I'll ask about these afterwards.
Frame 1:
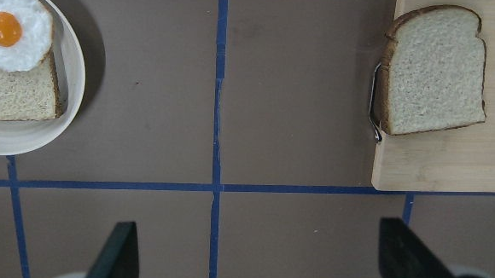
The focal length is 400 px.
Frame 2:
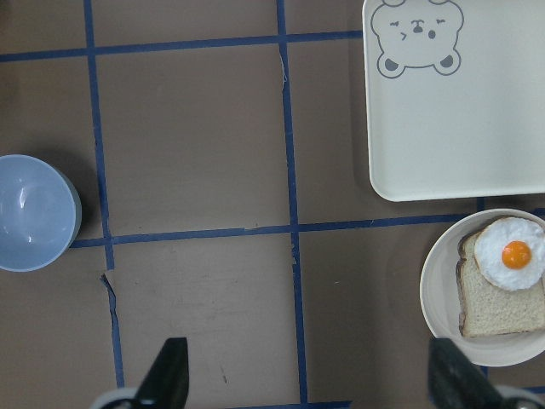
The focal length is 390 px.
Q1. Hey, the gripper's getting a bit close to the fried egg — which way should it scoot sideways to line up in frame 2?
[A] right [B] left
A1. [A] right

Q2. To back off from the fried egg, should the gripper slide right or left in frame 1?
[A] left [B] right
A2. [B] right

